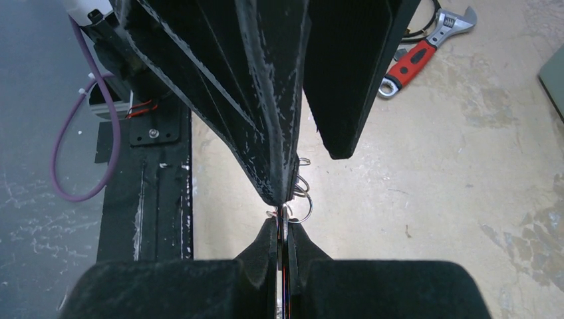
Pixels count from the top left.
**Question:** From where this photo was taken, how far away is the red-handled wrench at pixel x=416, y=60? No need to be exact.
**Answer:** roughly 45 centimetres

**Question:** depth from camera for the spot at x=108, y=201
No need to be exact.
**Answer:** roughly 37 centimetres

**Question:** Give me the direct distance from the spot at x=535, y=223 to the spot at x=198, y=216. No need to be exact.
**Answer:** roughly 43 centimetres

